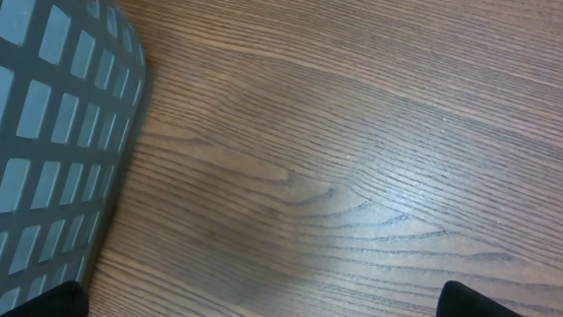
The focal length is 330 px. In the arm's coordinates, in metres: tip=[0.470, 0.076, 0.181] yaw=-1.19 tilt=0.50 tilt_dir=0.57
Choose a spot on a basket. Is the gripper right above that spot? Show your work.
Basket: at (21, 152)
Spot straight below the gripper: (278, 232)
Error right in the image: about -0.112 m
Error up in the image: about 0.049 m
Image right, in the arm's axes = (cos(yaw), sin(yaw)) = (cos(-1.19), sin(-1.19)) = (0.372, -0.928)
Image up, in the arm's axes = (-sin(yaw), cos(yaw)) = (0.928, 0.372)
Move = error right * image right + error up * image up = -0.112 * (0.372, -0.928) + 0.049 * (0.928, 0.372) = (0.004, 0.122) m
Goal = tip + move = (0.470, 0.076) + (0.004, 0.122) = (0.474, 0.198) m
Distance to move = sqrt(0.004^2 + 0.122^2) = 0.122 m
Lined up (within 0.02 m)? 0.122 >= 0.02, so no
